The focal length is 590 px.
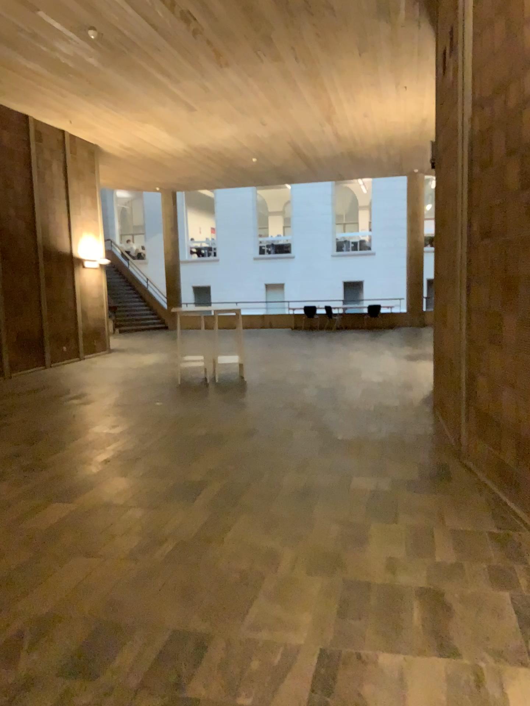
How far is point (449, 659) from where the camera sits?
2.43 m

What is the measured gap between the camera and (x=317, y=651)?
8.25 ft

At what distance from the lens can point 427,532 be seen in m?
3.64

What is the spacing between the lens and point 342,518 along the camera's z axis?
12.8 feet

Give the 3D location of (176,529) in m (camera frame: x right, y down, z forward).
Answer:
(-0.57, 1.14, 3.77)

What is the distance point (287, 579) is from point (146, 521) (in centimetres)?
121

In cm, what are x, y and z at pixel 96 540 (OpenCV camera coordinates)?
(-105, 117, 365)

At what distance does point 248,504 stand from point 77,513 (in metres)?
1.18

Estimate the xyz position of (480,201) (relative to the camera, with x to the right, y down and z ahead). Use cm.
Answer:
(154, -108, 424)

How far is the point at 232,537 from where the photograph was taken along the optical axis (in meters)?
3.62

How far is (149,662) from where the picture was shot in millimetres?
2465

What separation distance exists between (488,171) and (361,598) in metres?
2.94

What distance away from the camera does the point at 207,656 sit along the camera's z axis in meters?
2.49

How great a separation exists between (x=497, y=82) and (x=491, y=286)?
4.43 feet

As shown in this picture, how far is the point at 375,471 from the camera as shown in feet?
15.8

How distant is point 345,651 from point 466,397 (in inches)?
109

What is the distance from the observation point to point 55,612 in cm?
288
